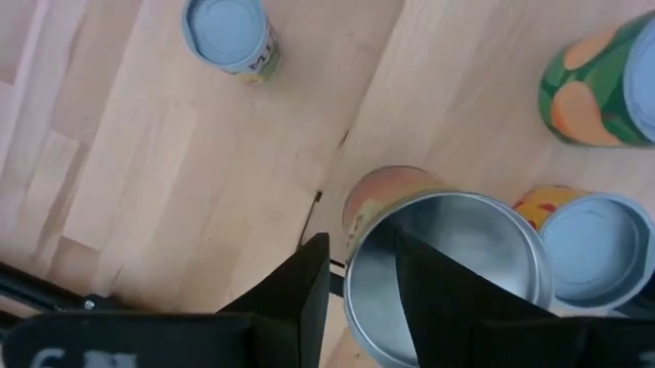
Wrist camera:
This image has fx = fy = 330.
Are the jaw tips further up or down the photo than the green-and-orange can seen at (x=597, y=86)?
down
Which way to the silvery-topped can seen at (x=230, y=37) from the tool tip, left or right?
left
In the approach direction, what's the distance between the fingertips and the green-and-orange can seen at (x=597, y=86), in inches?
2.5 in
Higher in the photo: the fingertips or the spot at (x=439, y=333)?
the fingertips
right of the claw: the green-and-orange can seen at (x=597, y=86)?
yes
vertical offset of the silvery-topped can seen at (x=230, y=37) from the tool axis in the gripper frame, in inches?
up 3.1 in
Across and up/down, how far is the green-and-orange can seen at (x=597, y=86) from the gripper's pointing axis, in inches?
right 4.5 in / up 1.9 in
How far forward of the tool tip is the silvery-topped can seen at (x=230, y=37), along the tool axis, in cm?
18.1 cm
